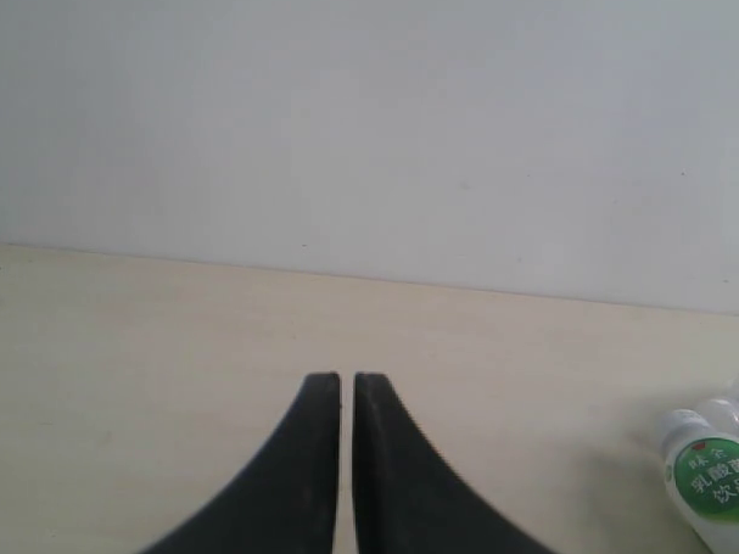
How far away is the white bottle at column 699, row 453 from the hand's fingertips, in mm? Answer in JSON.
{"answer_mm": 354}
